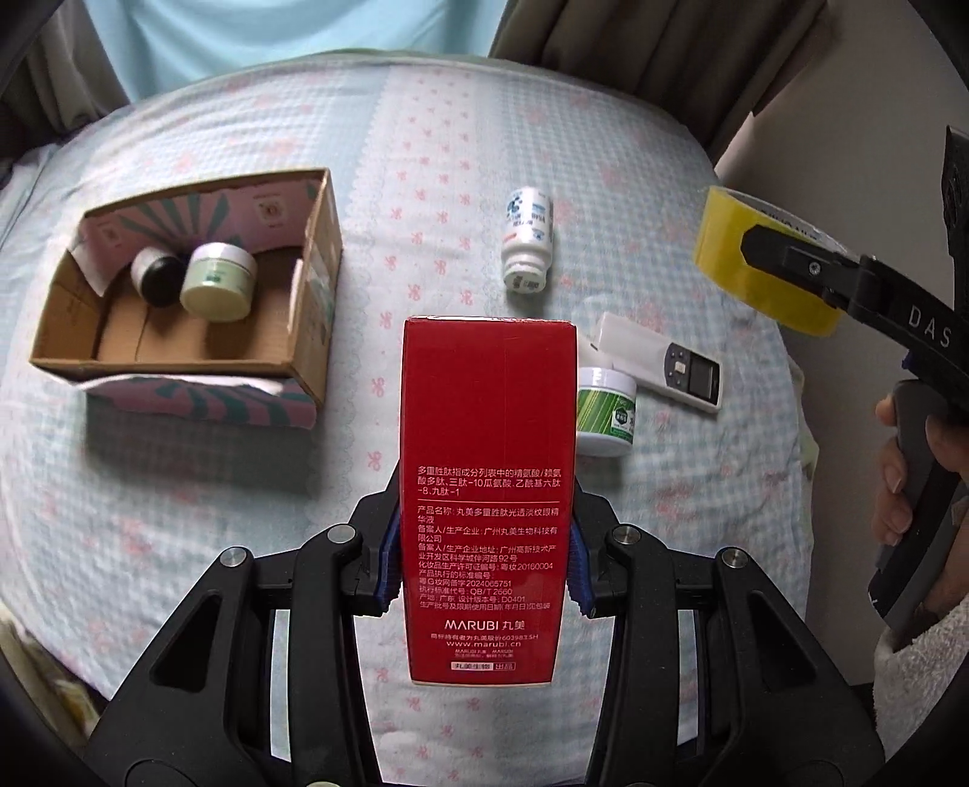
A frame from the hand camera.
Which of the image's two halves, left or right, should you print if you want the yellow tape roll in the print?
Right
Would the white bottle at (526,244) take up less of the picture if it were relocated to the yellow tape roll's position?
No
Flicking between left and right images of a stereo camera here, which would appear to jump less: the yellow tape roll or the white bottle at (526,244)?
The white bottle
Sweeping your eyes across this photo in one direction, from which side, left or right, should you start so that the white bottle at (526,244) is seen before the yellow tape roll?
Left
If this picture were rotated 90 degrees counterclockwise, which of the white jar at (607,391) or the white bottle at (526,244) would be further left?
The white bottle
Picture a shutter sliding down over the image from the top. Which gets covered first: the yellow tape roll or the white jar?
The yellow tape roll
